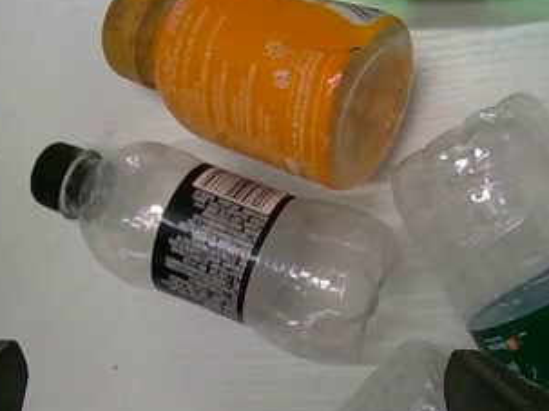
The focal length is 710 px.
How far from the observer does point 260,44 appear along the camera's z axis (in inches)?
9.79

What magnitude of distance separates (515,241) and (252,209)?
0.314 ft

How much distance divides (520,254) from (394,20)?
9.2 cm

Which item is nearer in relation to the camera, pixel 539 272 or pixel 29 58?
pixel 539 272

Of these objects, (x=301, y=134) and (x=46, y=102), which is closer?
(x=301, y=134)

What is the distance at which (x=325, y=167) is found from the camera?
252 mm

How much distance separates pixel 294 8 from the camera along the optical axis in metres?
0.254

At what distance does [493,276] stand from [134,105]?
7.06 inches

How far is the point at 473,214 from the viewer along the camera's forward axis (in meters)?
0.248

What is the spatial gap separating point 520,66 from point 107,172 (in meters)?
0.172

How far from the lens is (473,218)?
0.813 ft

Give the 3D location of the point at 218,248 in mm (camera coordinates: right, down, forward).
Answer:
(-21, 17, 268)

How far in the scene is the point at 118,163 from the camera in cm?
29.0

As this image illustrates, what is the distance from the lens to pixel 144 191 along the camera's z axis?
0.281m

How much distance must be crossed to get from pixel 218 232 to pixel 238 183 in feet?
0.082

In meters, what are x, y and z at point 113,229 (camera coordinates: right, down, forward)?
(-0.065, 0.010, 0.285)

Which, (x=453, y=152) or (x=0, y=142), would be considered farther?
(x=0, y=142)

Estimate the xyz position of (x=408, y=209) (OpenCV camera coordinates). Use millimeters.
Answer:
(49, 2, 264)

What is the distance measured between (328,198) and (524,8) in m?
0.108

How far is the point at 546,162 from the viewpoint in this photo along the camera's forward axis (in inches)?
9.65

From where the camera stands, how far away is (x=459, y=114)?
30.0 cm
